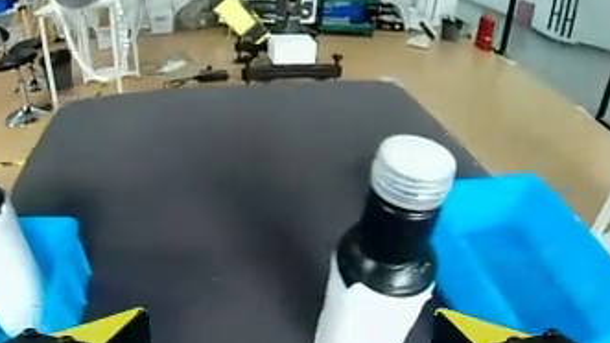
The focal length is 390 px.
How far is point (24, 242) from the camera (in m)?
0.238
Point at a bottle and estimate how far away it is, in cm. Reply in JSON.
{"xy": [380, 283], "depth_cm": 20.0}
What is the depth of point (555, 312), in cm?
32.9
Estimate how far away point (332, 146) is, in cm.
56.1
